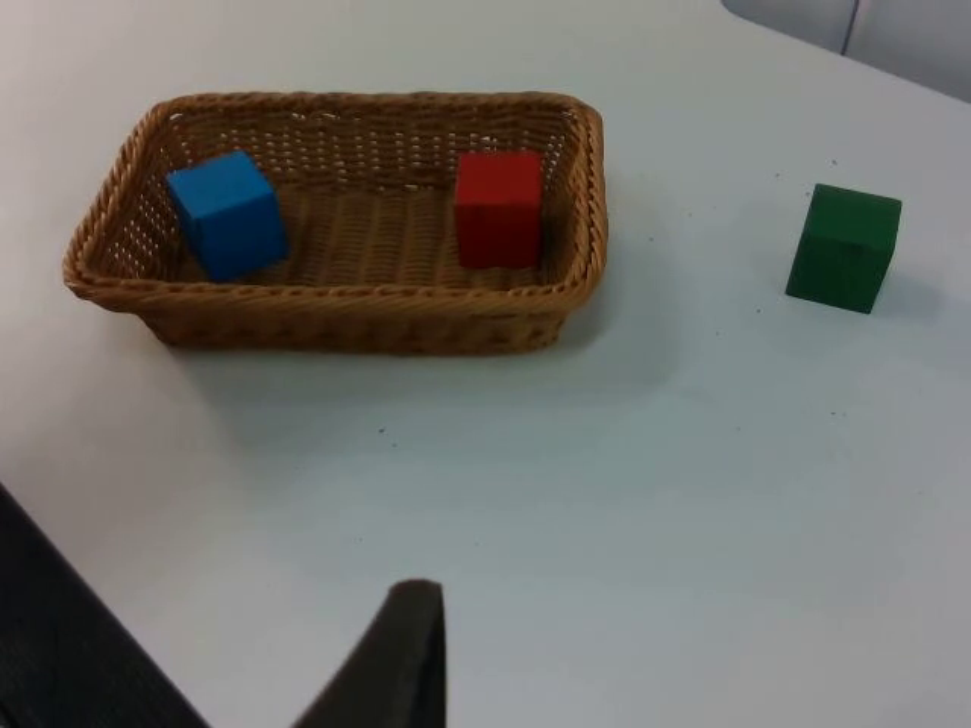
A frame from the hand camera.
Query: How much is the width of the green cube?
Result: 5.0 centimetres.
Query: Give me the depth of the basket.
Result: 47.9 centimetres.
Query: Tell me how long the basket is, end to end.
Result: 29.5 centimetres.
